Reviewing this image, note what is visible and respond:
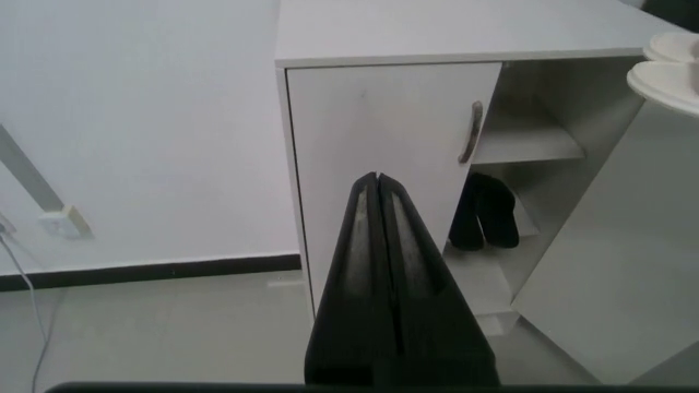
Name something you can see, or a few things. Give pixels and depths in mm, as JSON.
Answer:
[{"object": "shelf", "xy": [524, 142], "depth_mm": 606}, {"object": "open door", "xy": [612, 262], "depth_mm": 591}]

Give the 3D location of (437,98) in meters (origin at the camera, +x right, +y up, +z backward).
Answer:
(0.099, 0.114, -0.398)

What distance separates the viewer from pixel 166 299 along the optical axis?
0.980 metres

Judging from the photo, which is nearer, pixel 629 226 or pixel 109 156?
pixel 629 226

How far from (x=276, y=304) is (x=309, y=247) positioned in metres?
0.499

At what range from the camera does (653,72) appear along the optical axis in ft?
0.956

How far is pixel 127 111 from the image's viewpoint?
66.0cm

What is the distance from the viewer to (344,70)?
35.6 centimetres

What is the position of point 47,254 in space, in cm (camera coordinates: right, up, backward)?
(-77.3, -13.8, -91.6)

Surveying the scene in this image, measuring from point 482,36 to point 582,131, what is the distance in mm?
338

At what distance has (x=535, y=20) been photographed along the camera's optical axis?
0.424 meters

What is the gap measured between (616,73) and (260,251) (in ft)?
2.802

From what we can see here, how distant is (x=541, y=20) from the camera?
1.392 ft

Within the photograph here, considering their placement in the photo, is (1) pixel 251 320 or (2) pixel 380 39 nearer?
(2) pixel 380 39

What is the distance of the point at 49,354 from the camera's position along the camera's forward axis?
890 millimetres

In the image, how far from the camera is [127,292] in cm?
99.4

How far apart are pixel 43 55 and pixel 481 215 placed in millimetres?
838

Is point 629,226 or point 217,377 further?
point 217,377
